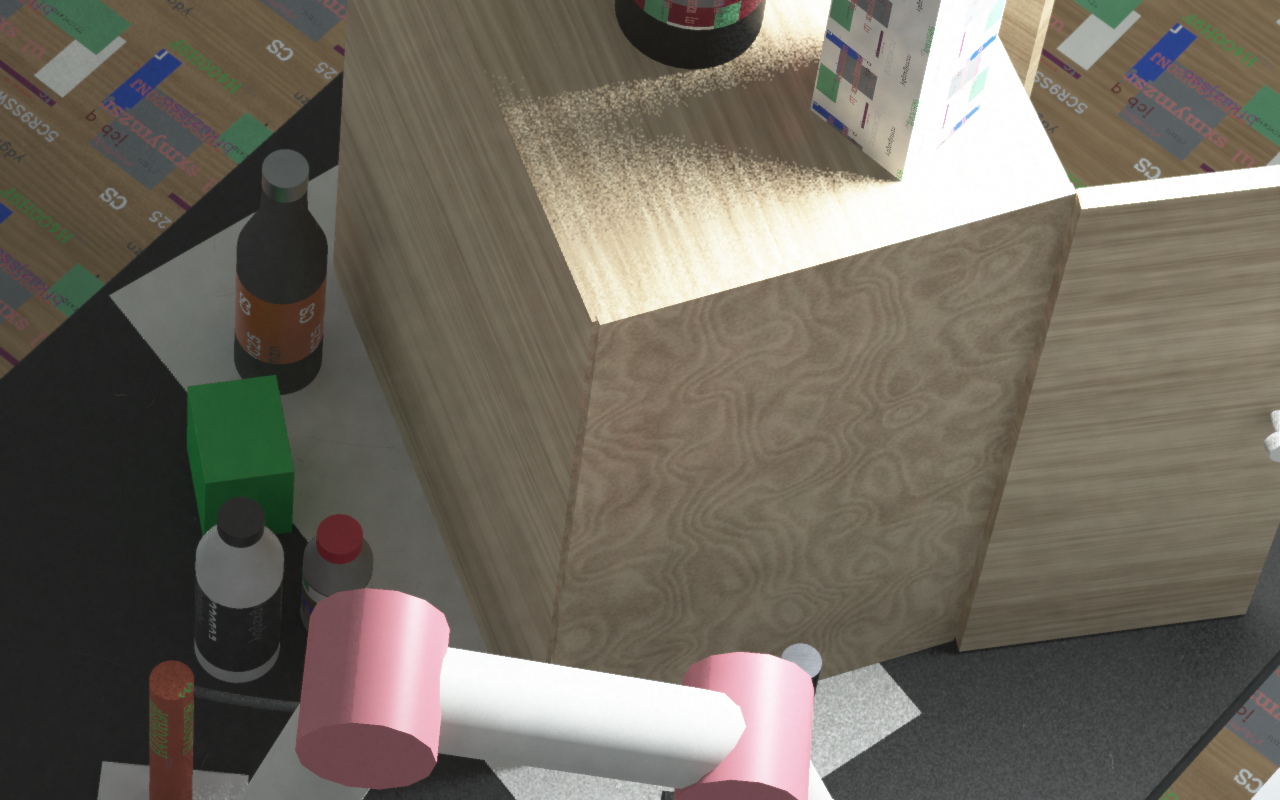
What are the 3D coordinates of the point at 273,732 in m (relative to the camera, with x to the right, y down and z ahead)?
(-0.239, 0.217, 3.406)

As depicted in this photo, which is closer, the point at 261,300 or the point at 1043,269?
the point at 1043,269

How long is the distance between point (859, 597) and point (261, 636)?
15.27 inches

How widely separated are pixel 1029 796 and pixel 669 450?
0.461 metres

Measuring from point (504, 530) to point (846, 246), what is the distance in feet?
1.354

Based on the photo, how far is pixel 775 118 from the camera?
3.032m

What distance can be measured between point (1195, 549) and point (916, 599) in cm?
18.6

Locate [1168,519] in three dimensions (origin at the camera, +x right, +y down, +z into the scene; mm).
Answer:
(341, 77, 3368)

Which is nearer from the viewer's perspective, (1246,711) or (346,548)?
(346,548)

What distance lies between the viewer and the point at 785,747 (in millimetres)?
2926

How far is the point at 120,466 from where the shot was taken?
11.486 feet

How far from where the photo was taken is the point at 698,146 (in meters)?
3.018

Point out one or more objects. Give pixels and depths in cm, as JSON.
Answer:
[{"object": "block", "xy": [240, 449], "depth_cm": 342.1}]

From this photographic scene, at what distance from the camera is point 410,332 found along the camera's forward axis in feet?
11.195

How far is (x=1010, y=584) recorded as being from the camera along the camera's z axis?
3.405 metres

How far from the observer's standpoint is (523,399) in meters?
3.159

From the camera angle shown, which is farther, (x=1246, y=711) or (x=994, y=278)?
(x=1246, y=711)

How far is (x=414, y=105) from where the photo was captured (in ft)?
10.583
